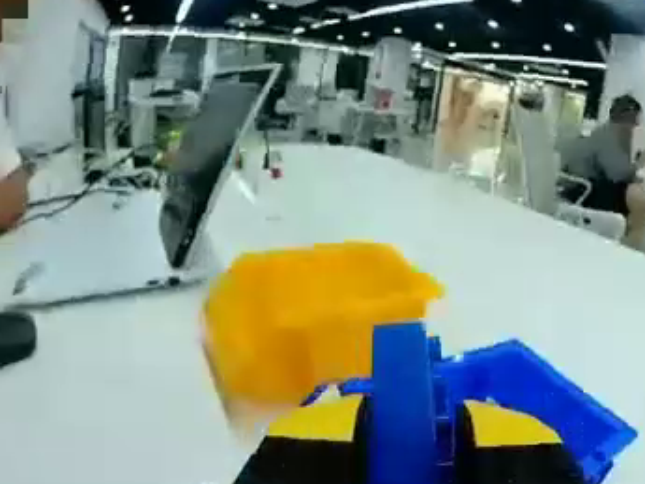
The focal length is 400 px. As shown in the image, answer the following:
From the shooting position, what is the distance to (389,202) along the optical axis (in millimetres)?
883

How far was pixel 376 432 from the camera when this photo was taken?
10.3 cm

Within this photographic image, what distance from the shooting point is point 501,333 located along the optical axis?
0.423 meters

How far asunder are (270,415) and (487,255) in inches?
21.21

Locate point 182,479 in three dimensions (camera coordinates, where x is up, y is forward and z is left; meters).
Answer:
(-0.143, 0.200, 0.094)

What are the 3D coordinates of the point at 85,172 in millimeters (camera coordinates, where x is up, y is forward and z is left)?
(111, 613, 436)

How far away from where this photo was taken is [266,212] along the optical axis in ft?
2.160

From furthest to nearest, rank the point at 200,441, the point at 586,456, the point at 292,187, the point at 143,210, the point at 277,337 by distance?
the point at 292,187 → the point at 143,210 → the point at 277,337 → the point at 200,441 → the point at 586,456

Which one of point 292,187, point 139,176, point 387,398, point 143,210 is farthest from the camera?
point 292,187

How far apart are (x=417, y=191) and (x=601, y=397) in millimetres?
793

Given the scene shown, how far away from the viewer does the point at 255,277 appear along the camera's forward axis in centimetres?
33.7

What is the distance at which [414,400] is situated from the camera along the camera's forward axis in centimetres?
10.8

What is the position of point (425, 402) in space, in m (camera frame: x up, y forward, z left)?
(-0.048, 0.106, -0.028)

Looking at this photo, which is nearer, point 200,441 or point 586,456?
point 586,456

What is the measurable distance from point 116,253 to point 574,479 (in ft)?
1.514

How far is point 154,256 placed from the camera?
43.0 centimetres

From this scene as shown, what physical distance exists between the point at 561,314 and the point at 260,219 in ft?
1.567

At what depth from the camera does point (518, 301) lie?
1.687 feet

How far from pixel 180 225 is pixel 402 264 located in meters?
0.243

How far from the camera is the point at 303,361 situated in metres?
0.290

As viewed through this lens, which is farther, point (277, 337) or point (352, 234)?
point (352, 234)

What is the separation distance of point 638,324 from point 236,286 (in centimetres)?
60.8

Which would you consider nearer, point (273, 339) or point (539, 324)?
point (273, 339)
